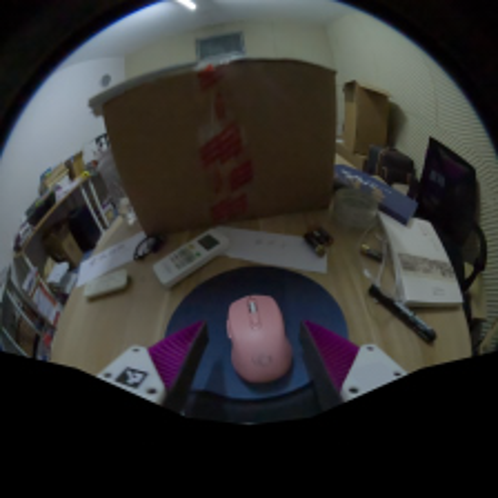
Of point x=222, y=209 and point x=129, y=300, point x=222, y=209 is higher.
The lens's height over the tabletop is 0.228 m.
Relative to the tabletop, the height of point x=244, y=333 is 0.040 m.
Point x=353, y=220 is 0.022 m above the tabletop.
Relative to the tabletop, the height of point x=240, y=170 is 0.114 m.
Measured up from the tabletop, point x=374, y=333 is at 0.000 m.
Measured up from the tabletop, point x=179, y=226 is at 0.016 m.
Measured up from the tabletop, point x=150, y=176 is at 0.138 m.
